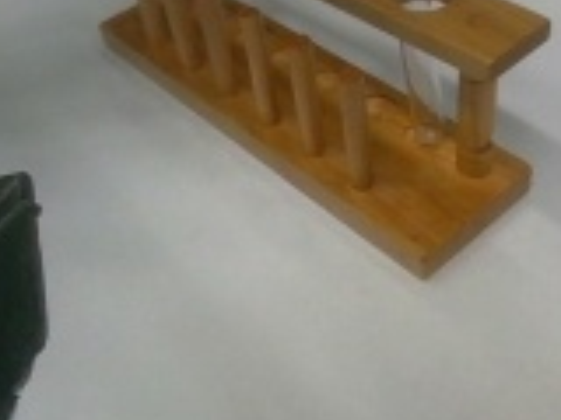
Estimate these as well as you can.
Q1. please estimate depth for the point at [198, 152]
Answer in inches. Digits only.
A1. 14.2

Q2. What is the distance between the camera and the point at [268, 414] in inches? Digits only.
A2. 10.4

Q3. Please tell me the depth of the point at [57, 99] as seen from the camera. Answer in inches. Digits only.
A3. 16.0

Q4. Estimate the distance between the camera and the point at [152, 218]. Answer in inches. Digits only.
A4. 13.2

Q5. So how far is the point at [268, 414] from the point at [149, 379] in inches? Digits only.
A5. 1.8

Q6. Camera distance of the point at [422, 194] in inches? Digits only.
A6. 12.0

